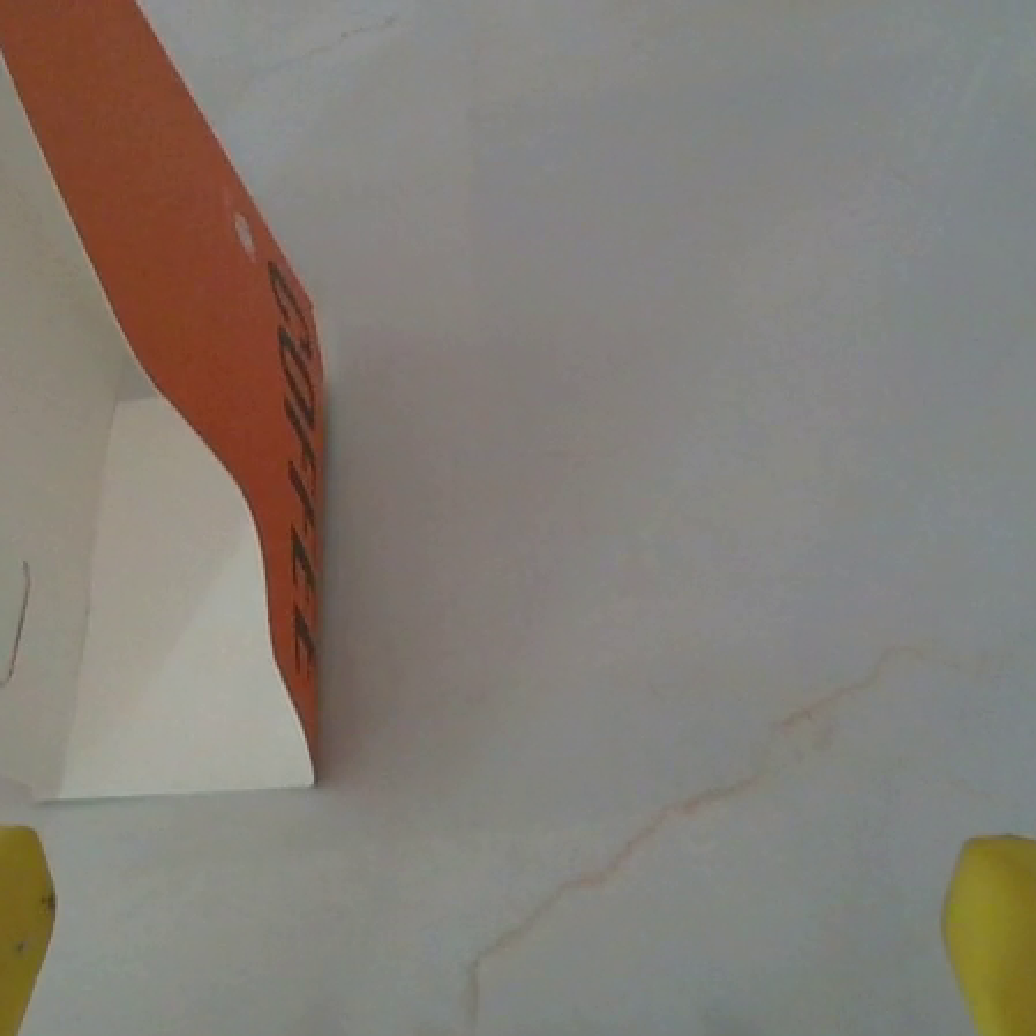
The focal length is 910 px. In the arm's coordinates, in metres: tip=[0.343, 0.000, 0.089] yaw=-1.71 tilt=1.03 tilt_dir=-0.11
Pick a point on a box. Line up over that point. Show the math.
Box: pixel (121, 439)
Where the gripper would land: (511, 976)
Error right in the picture ~ -0.095 m
Error up in the picture ~ 0.118 m
Picture right, in the arm's axes = (cos(yaw), sin(yaw)) = (cos(-1.71), sin(-1.71)) = (-0.139, -0.990)
Picture up, in the arm's axes = (-sin(yaw), cos(yaw)) = (0.990, -0.139)
Move = error right * picture right + error up * picture up = -0.095 * (-0.139, -0.990) + 0.118 * (0.990, -0.139) = (0.130, 0.078) m
Goal = tip + move = (0.343, 0.000) + (0.130, 0.078) = (0.473, 0.078) m
Distance to move = sqrt(0.130**2 + 0.078**2) = 0.152 m
Lined up to begin with (within 0.02 m)? 0.152 >= 0.02, so no
